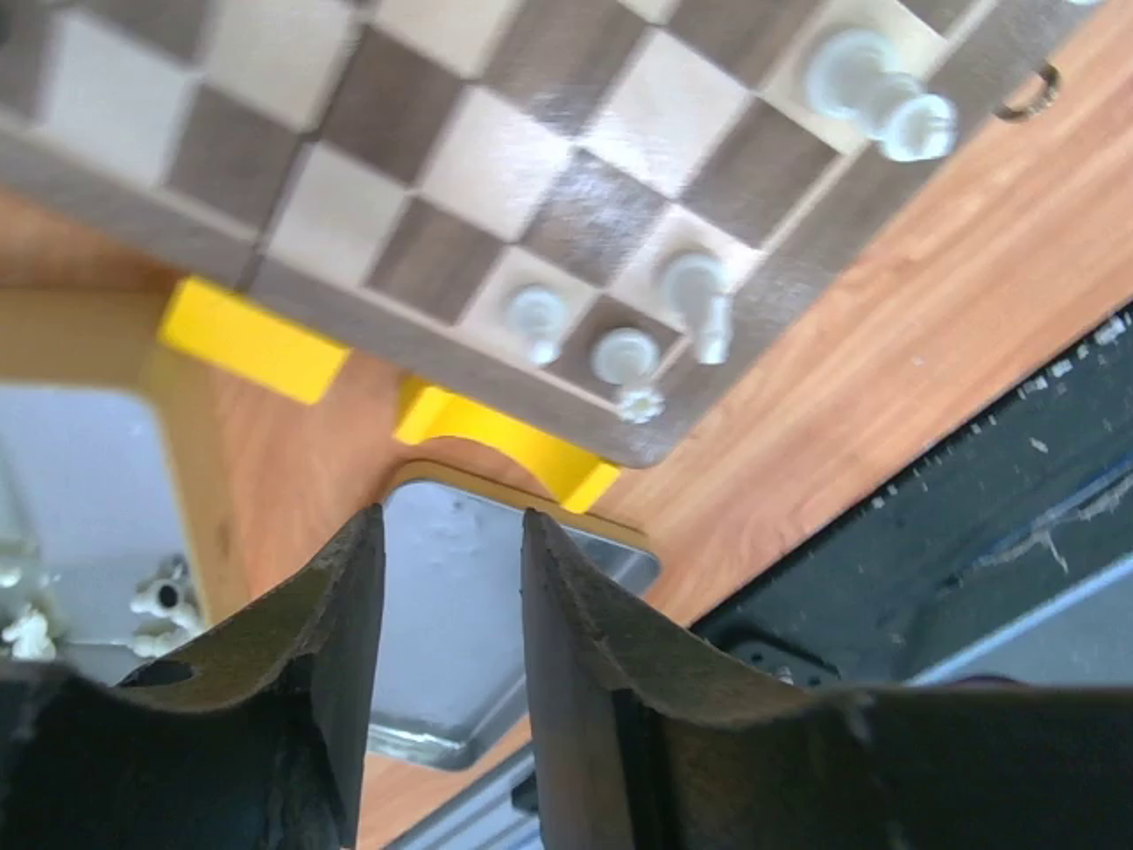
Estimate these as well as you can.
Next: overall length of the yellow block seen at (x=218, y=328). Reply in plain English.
About 51 millimetres, I think.
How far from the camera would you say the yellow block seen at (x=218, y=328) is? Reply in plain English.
The yellow block seen at (x=218, y=328) sits about 221 millimetres away.
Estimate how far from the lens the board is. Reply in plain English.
190 millimetres or so.
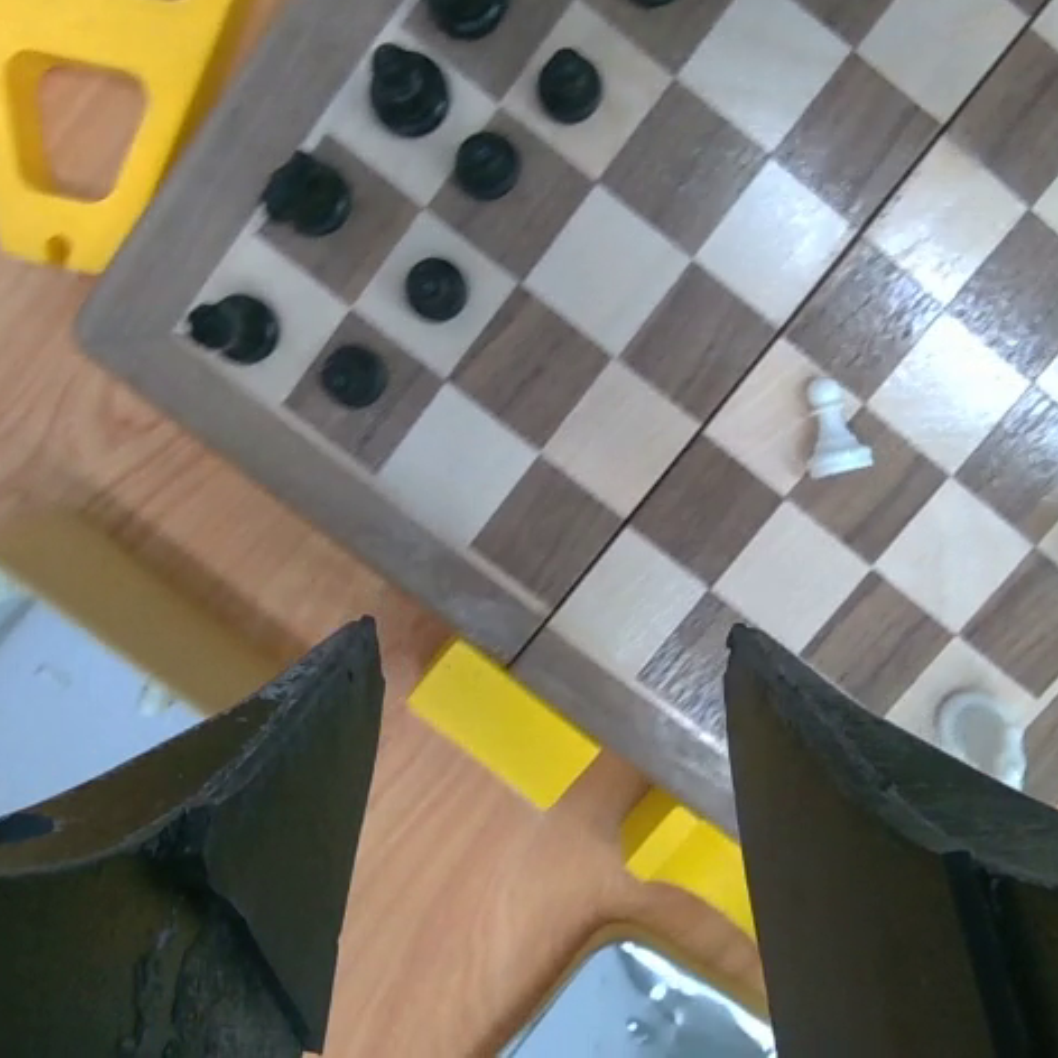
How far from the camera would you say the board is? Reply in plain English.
The board sits about 235 millimetres away.
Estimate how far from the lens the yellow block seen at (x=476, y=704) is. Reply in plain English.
263 millimetres or so.
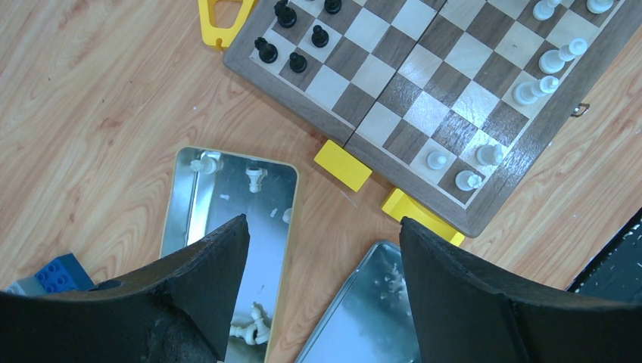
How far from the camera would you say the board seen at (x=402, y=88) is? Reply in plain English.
The board seen at (x=402, y=88) sits about 290 millimetres away.
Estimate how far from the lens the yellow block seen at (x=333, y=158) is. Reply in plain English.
301 millimetres or so.
